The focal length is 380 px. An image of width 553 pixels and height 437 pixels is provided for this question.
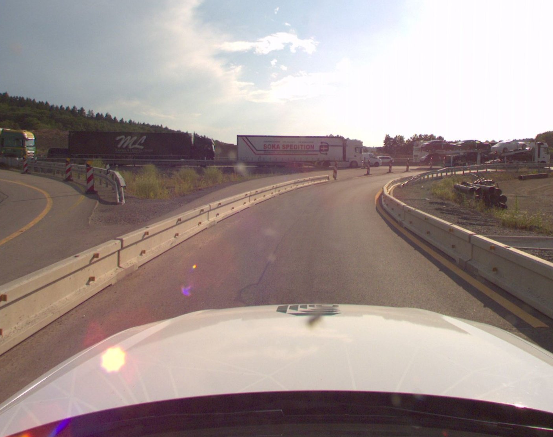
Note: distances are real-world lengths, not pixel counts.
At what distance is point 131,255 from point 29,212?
8897 mm

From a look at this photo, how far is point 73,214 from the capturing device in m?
11.8

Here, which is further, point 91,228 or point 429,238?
point 91,228

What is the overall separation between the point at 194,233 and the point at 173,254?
162 cm

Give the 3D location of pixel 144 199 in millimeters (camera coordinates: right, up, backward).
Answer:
(-5335, 825, -16088)

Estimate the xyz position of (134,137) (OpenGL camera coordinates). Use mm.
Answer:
(-16556, 9549, -45079)

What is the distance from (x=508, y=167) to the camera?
50744mm

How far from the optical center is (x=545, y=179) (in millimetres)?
38453

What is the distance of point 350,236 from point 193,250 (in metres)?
3.21

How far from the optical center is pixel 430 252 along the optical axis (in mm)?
6454

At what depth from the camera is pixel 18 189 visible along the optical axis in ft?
68.6

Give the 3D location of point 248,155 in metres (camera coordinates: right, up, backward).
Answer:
(-3.30, 7.87, -47.19)

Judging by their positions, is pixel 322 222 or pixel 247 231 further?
pixel 322 222

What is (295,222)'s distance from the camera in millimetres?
9873

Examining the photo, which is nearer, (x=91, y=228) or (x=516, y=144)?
(x=91, y=228)

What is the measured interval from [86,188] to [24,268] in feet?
52.9

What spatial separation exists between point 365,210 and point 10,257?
367 inches

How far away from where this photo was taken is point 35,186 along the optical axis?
22595 millimetres

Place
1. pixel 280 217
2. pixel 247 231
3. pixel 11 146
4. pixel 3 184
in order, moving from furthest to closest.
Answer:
pixel 11 146 → pixel 3 184 → pixel 280 217 → pixel 247 231

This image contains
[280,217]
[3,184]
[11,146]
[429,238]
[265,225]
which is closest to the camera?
[429,238]

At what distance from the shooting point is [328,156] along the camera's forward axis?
4841cm

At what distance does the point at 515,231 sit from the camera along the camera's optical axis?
8.53m

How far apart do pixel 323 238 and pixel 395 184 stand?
61.4 feet
